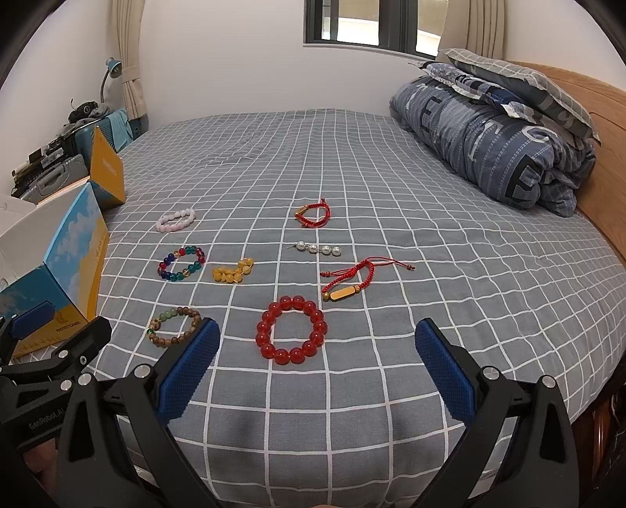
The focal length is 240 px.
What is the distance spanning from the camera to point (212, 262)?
11.67 inches

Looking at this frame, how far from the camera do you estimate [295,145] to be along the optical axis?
2.568 ft

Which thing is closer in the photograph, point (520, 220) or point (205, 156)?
point (520, 220)

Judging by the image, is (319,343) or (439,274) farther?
(439,274)

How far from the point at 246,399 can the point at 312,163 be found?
61.1 cm

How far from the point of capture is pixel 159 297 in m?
0.244

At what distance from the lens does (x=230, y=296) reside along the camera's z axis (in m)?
0.254

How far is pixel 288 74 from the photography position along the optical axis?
0.959 metres

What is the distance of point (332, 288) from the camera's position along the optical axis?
271mm

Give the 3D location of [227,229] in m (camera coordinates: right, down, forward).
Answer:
(-0.142, -0.038, 0.353)

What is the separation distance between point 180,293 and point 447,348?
0.909 feet

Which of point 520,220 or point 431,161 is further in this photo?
point 431,161

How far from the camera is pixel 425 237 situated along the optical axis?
1.154 ft

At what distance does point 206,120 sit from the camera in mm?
1020

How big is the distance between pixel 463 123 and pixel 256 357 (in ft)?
2.543

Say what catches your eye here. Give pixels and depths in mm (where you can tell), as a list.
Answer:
- pearl string [318, 248]
- big red bead bracelet [292, 328]
- folded quilt [489, 144]: 459 mm

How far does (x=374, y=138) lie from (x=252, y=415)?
969 mm

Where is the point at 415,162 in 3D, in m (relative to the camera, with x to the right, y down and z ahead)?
(0.316, -0.301, 0.707)
